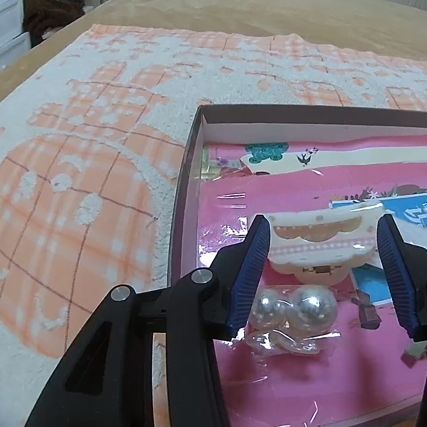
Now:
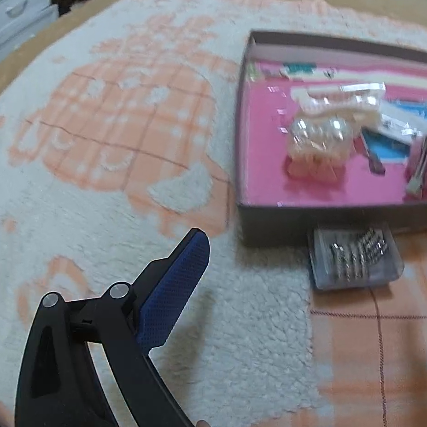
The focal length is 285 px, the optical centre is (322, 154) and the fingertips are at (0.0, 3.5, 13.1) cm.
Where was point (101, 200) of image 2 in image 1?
[45, 367]
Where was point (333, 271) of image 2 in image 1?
out of view
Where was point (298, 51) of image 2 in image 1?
[265, 128]
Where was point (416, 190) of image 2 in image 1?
[419, 353]
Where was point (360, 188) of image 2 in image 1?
[349, 357]
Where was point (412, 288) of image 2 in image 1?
out of view
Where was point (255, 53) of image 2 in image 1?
[209, 135]
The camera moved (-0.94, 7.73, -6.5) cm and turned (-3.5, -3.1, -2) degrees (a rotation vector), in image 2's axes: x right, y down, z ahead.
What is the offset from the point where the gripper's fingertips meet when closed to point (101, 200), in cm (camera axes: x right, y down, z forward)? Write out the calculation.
Same point in image 1: (45, 367)
Lens distortion: too large to triangulate
Estimated depth ~ 14.0 cm
Right of the camera ~ -14.2 cm
Down from the camera ~ 3.0 cm
From the fingertips = (right, down, depth) - fingertips = (-14.2, 3.0, 14.0) - (0.0, 3.5, 13.1) = (-14.2, -0.5, 0.9) cm
Would closing now pinch that exact spot? no
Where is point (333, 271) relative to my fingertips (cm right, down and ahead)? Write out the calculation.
Same point in image 1: out of view, so can't triangulate
Estimated depth ~ 12.5 cm
Right of the camera ~ 0.5 cm
Down from the camera ~ 5.5 cm
From the fingertips = (right, down, depth) - fingertips = (0.5, 5.5, 12.5) - (0.0, 3.5, 13.1) = (0.5, 2.0, -0.6) cm
Would closing now pinch that exact spot? maybe
